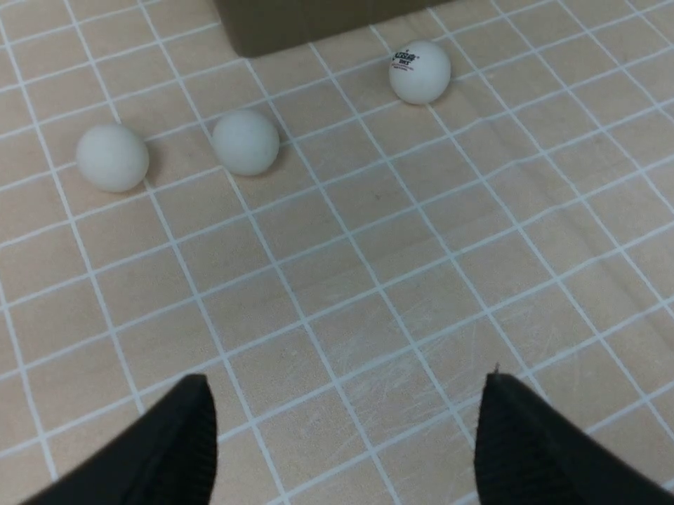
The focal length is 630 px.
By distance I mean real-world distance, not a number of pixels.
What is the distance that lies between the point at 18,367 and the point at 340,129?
0.233m

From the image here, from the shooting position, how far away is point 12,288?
34.7 centimetres

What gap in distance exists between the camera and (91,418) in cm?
31.5

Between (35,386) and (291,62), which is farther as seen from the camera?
(291,62)

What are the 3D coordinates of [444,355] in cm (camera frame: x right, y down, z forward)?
(5.7, 5.5, 34.0)

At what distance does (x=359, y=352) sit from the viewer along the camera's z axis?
33.8 centimetres

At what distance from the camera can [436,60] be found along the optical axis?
1.300ft

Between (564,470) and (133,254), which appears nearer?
(564,470)

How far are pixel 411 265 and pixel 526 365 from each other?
0.273ft

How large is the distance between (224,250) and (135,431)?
277 mm

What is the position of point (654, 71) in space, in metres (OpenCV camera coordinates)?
(0.223, -0.128, 0.451)

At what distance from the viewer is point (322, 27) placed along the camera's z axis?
431 millimetres

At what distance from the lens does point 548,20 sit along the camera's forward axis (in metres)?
0.470

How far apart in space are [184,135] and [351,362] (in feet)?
0.598

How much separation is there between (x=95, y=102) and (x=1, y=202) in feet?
0.291

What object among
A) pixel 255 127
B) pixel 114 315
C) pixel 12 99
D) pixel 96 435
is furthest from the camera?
pixel 12 99

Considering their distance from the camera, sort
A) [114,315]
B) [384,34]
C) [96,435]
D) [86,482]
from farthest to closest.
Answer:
[384,34]
[114,315]
[96,435]
[86,482]

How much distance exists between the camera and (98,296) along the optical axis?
1.139 ft

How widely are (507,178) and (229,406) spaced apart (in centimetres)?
21.9

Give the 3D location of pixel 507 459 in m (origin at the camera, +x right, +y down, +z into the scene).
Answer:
(0.027, 0.033, 0.102)

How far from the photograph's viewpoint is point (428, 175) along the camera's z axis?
39.7cm

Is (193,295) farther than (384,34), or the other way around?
(384,34)

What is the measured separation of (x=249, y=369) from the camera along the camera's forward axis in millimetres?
331
